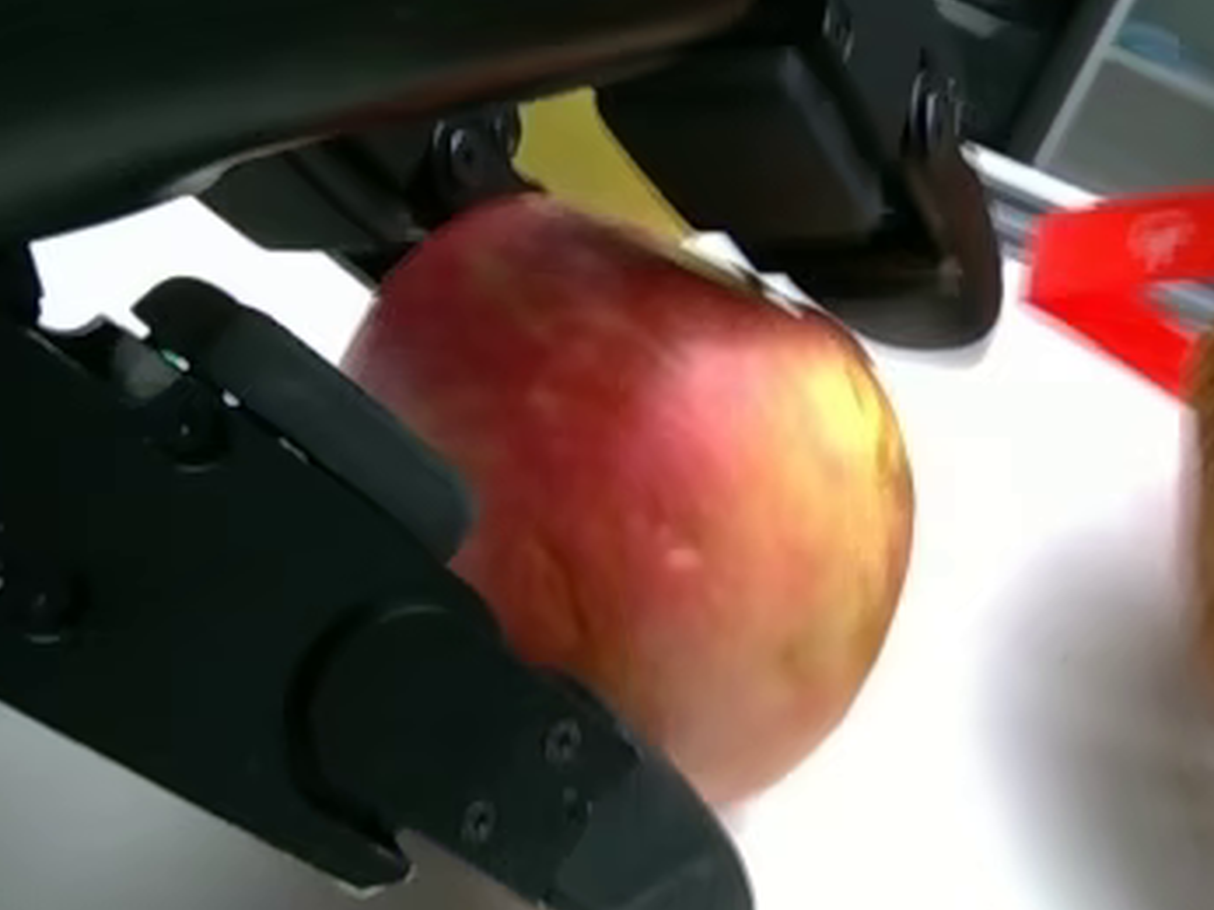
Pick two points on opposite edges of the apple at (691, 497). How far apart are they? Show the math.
True size ≈ 6.5 cm
Endpoints: (399, 267), (880, 646)
Size in the image = sqrt((880 - 399)^2 + (646 - 267)^2) = 612 px
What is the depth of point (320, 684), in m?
0.09
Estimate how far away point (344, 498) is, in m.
0.09
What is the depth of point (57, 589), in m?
0.08
